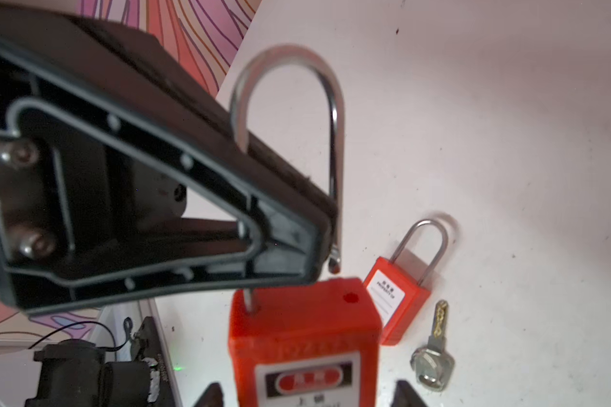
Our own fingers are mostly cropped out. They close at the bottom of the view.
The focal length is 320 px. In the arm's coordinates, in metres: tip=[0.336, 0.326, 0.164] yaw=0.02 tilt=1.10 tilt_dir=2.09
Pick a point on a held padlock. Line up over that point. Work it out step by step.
Held padlock: at (304, 366)
Spot straight below the gripper: (299, 399)
Error right in the image ≈ 0.011 m
Error up in the image ≈ 0.008 m
Image right, in the arm's axes = (cos(yaw), sin(yaw)) = (cos(0.02), sin(0.02)) = (1.000, 0.020)
Image up, in the arm's axes = (-sin(yaw), cos(yaw)) = (-0.020, 1.000)
Move = error right · image right + error up · image up = 0.011 · (1.000, 0.020) + 0.008 · (-0.020, 1.000) = (0.011, 0.008) m
Goal = tip + move = (0.336, 0.326) + (0.011, 0.008) = (0.347, 0.334) m
Distance to move = √(0.011² + 0.008²) = 0.014 m
Lined up before the move (within 0.02 m)? 0.014 < 0.02, so yes
